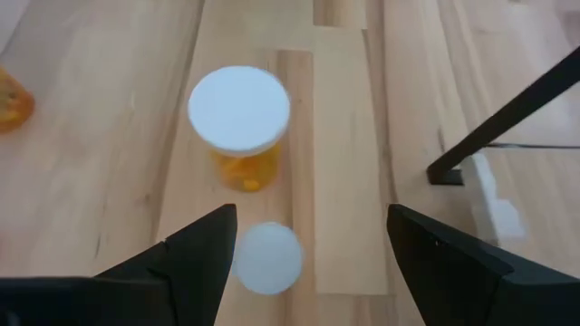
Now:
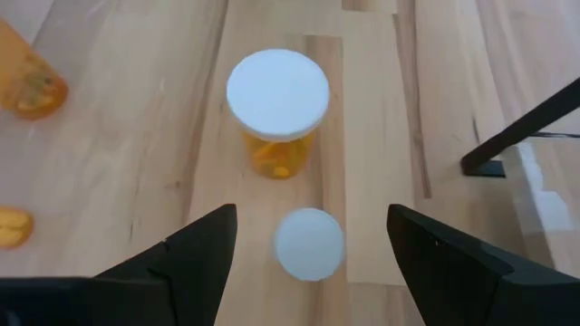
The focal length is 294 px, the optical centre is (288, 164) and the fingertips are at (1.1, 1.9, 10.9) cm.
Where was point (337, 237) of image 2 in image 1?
[297, 250]
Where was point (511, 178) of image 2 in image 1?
[469, 188]
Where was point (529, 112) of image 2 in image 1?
[483, 123]
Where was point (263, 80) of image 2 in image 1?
[225, 97]
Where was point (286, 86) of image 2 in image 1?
[248, 103]
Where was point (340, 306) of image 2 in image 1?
[309, 317]
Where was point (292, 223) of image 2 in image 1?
[254, 237]
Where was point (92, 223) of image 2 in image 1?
[58, 238]
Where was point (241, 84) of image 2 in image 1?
[203, 101]
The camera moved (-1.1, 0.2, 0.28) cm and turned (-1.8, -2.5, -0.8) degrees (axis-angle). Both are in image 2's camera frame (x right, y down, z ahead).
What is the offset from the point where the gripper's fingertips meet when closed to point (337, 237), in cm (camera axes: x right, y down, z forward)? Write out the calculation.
In image 1: (297, 250)
Lens distortion: small
Without the rotation = (297, 250) rotated by (1.8, 2.5, 0.8) degrees = (309, 240)
Shift in x = 309 − 337 = -28 px
Pixels from centre = 309 − 288 = 21 px
Depth = (focal length × move right − pixels from centre × move ahead) / shift = (294 × (-1.1) − 21 × 0.28) / (-28) = (-323.4 − 5.88) / (-28) = -329.28 / (-28) = 11.8 cm
Right of the camera = (x − centre x) × depth / focal length = (337 − 288) × 11.8 / 294 = 2.0 cm
Down from the camera = (y − centre y) × depth / focal length = (237 − 164) × 11.8 / 294 = 2.9 cm
Offset = (right, down, depth) − fingertips = (2.0, 2.9, 11.8) − (1.1, 1.9, 10.9) = (0.9, 1.0, 0.9) cm
Between the fingers? maybe
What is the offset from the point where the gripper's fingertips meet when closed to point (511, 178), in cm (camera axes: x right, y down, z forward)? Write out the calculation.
In image 1: (469, 188)
Lens distortion: small
Without the rotation = (469, 188) rotated by (1.8, 2.5, 0.8) degrees = (486, 182)
Shift in x = 486 − 511 = -25 px
Pixels from centre = 486 − 288 = 198 px
Depth = (focal length × move right − pixels from centre × move ahead) / shift = (294 × (-1.1) − 198 × 0.28) / (-25) = (-323.4 − 55.44) / (-25) = -378.84 / (-25) = 15.2 cm
Right of the camera = (x − centre x) × depth / focal length = (511 − 288) × 15.2 / 294 = 11.5 cm
Down from the camera = (y − centre y) × depth / focal length = (178 − 164) × 15.2 / 294 = 0.7 cm
Offset = (right, down, depth) − fingertips = (11.5, 0.7, 15.2) − (1.1, 1.9, 10.9) = (10.4, -1.2, 4.3) cm
Between the fingers? no
